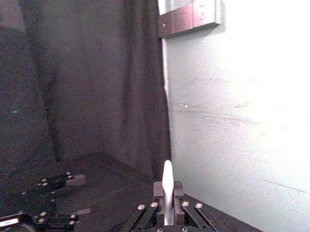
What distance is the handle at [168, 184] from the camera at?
14.6 cm

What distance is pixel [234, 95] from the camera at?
66.4 cm

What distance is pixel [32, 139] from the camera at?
68.3 cm

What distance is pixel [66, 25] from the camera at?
68.0 cm

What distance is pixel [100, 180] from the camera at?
59.1 cm

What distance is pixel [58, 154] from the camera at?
75.3 cm

